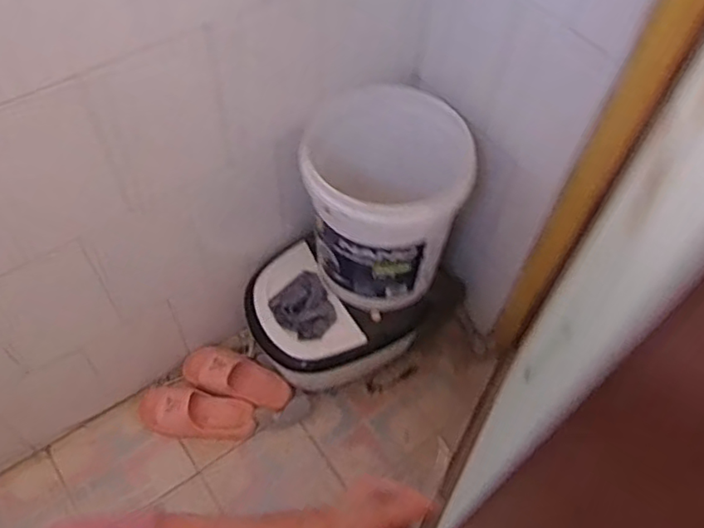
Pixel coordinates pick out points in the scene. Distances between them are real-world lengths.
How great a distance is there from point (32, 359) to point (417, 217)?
2.790 ft

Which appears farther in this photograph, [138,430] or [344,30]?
[138,430]

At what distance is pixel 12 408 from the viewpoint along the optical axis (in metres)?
1.391

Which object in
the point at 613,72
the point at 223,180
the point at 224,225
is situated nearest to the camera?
the point at 613,72

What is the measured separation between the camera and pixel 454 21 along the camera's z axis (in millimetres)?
1225

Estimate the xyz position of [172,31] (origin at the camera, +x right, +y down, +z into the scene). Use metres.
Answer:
(-0.260, -0.336, 0.906)

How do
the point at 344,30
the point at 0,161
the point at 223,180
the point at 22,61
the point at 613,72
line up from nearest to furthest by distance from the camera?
1. the point at 22,61
2. the point at 0,161
3. the point at 613,72
4. the point at 344,30
5. the point at 223,180

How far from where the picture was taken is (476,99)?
126.3 cm

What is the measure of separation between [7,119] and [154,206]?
0.344 m

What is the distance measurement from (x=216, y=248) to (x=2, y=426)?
0.623 m

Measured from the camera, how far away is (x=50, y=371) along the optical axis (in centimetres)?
137.1

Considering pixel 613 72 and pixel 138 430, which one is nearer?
pixel 613 72

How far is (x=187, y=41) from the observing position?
0.935 m

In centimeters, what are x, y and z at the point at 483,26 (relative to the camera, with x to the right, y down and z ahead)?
(24.9, -45.0, 118.4)

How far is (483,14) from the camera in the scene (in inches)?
46.08

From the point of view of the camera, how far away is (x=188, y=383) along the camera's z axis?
1632 millimetres

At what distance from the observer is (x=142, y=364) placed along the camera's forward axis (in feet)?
5.178

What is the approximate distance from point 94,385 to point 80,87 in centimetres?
86.1

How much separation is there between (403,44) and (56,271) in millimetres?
791

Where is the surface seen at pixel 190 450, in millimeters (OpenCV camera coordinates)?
(-400, 461, 1548)

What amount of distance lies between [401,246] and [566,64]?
1.431 ft

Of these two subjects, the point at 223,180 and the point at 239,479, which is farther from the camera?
the point at 239,479

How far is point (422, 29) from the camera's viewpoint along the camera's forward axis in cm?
124.5
